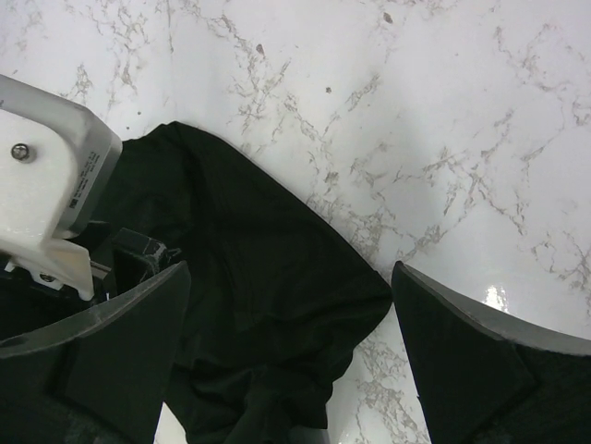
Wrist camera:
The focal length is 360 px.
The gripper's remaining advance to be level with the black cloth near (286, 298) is 70 millimeters.
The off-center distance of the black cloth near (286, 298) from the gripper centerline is 4 millimeters to the left.
